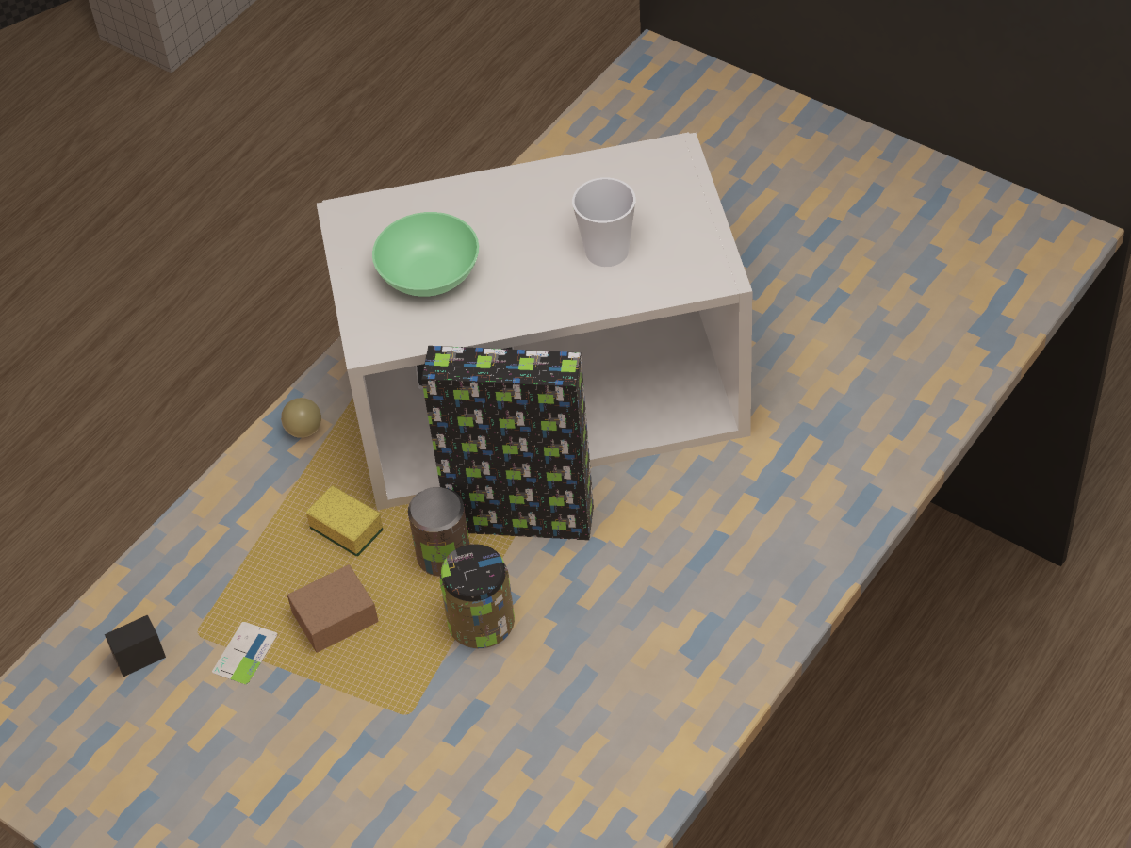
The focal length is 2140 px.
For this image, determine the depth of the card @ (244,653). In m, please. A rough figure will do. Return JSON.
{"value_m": 2.8}

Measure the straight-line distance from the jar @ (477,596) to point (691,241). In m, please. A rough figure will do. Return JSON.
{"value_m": 0.5}

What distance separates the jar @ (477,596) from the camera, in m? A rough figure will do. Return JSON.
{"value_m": 2.7}

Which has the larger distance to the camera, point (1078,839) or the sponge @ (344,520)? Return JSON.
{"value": "point (1078,839)"}

